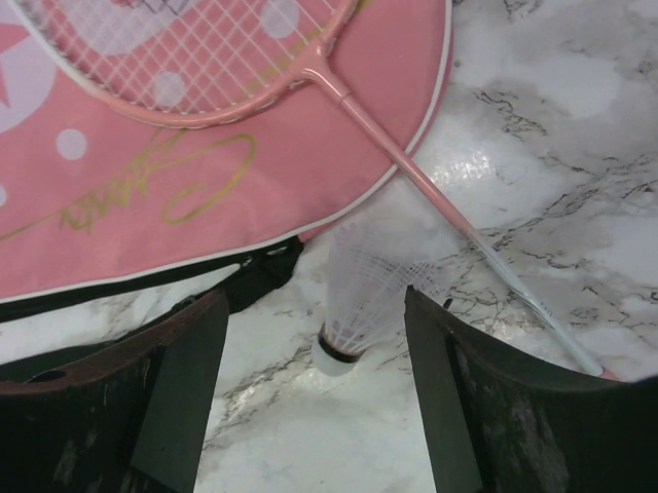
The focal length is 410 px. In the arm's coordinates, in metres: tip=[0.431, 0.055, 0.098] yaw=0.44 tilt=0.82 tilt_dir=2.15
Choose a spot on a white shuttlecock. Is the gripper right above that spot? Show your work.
White shuttlecock: pixel (373, 264)
Going straight down, the gripper lands at: (342, 274)
Gap right in the image ~ 0.017 m
Gap up in the image ~ 0.005 m
Image right, in the arm's axes = (cos(yaw), sin(yaw)) = (cos(0.44), sin(0.44)) = (0.905, 0.426)
Image up, in the arm's axes = (-sin(yaw), cos(yaw)) = (-0.426, 0.905)
Move = gap right * image right + gap up * image up = 0.017 * (0.905, 0.426) + 0.005 * (-0.426, 0.905) = (0.013, 0.012) m
Goal = tip + move = (0.431, 0.055) + (0.013, 0.012) = (0.444, 0.067) m
Length of the move = sqrt(0.013**2 + 0.012**2) = 0.018 m
Lined up (within 0.02 m)? 0.018 < 0.02, so yes
